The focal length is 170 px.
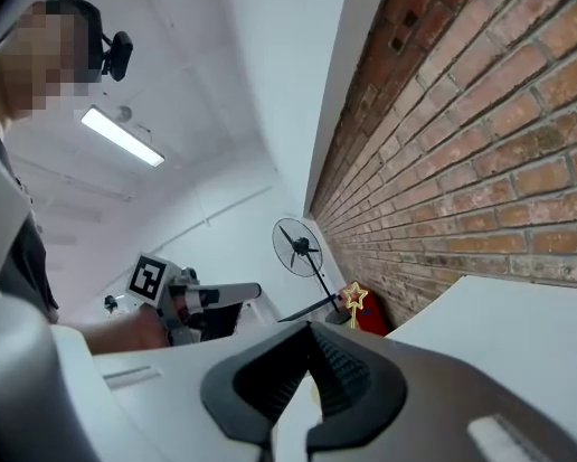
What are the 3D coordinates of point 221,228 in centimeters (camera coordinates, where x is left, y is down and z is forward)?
(110.6, -4.4, 274.7)

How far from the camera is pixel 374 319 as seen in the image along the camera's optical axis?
103.9 centimetres

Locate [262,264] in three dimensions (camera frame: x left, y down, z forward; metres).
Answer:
(0.423, 0.530, 2.645)

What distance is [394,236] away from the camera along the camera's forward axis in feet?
2.154

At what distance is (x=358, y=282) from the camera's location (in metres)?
1.634

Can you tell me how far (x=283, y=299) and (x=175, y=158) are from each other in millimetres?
2926

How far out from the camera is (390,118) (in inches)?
15.56

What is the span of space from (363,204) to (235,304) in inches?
31.05

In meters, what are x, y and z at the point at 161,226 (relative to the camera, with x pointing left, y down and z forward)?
(2.417, -0.112, 2.875)

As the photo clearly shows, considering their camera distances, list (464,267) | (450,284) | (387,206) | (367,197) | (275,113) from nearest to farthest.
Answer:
(464,267)
(450,284)
(387,206)
(367,197)
(275,113)

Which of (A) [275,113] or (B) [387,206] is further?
(A) [275,113]

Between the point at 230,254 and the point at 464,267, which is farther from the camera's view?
the point at 230,254

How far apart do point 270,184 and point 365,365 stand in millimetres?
2819

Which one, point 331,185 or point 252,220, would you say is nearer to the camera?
point 331,185

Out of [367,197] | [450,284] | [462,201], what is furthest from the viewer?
[367,197]

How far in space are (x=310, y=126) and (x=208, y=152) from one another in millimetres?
2720

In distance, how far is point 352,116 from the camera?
0.563 meters

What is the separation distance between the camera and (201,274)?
2.725 meters

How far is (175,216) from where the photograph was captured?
2856 millimetres

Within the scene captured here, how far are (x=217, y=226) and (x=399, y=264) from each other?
2.699 metres

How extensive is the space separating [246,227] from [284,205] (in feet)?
2.321

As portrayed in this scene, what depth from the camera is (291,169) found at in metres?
1.539

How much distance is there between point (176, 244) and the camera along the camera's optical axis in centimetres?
281.7
